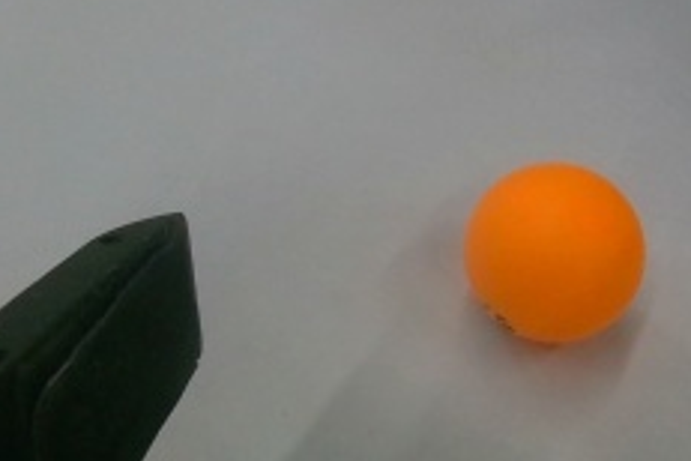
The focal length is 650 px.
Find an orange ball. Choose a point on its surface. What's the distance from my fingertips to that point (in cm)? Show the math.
Where the fingertips would meet: pixel (483, 241), depth: about 11.4 cm
Orange ball: pixel (557, 249), depth: about 13.1 cm
Forward = object depth - fingertip depth = 13.1 - 11.4 = 1.7 cm
Right of the fingertips: about 1.6 cm
Down from the fingertips: about 0.3 cm
Distance = sqrt(forward^2 + right^2 + down^2) = sqrt(1.7^2 + 1.6^2 + 0.3^2) = 2.4 cm
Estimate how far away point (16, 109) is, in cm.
19.6
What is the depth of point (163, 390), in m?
0.078
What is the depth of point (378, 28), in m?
0.245
